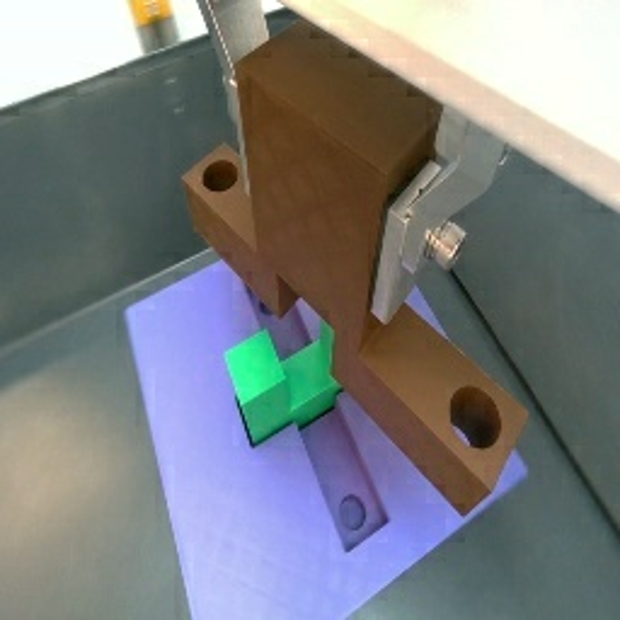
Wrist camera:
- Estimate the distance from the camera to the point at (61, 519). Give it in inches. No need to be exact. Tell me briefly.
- I'd say 12 inches.
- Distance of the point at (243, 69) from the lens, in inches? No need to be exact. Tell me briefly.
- 5 inches or so.
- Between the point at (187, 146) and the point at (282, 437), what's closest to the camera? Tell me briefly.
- The nearer one is the point at (282, 437).
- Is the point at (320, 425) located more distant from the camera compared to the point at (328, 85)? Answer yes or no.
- yes
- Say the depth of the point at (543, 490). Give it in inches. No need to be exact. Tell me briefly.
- Roughly 12 inches.
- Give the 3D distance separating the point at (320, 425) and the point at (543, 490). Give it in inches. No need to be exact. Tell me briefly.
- 7 inches or so.
